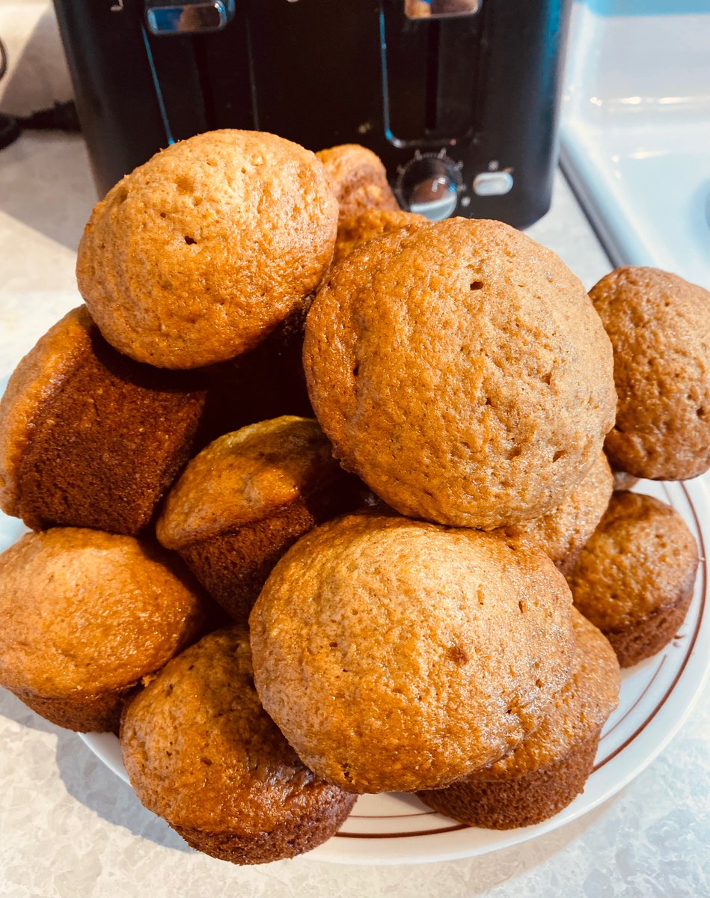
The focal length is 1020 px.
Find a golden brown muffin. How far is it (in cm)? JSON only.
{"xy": [408, 648], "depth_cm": 23.2}
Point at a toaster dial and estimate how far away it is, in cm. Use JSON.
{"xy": [430, 185], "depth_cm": 43.4}
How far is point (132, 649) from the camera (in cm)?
28.0
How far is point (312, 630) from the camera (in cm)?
23.9
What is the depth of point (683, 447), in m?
0.29
